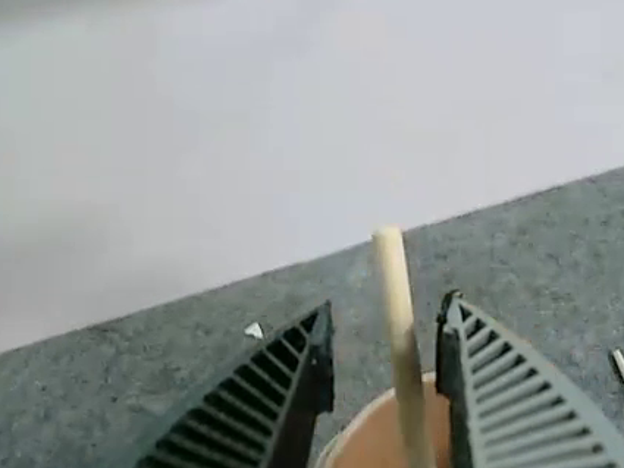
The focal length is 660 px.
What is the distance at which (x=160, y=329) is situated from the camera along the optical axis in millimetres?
442

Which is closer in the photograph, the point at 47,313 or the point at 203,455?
the point at 203,455

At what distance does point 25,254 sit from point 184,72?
0.142 meters

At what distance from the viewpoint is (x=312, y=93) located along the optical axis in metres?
0.380

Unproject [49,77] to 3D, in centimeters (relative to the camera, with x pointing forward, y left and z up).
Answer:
(32.9, 12.5, 7.5)

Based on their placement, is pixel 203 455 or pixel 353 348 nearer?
pixel 203 455

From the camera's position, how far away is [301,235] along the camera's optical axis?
0.448m

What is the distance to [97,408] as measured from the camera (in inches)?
16.05

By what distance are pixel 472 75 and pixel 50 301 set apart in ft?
0.966

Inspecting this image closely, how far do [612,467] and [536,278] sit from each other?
0.353 m

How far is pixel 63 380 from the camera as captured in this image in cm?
42.6

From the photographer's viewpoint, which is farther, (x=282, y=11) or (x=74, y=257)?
(x=74, y=257)

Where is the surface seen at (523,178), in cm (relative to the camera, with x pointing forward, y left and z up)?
(47.3, -15.4, 4.1)

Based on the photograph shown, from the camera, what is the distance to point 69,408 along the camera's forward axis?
16.18 inches

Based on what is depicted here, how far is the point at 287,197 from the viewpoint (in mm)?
424

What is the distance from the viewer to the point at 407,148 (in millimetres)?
427

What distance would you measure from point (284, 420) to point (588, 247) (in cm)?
38.0

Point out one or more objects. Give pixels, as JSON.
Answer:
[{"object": "upright chopstick", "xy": [397, 357]}]
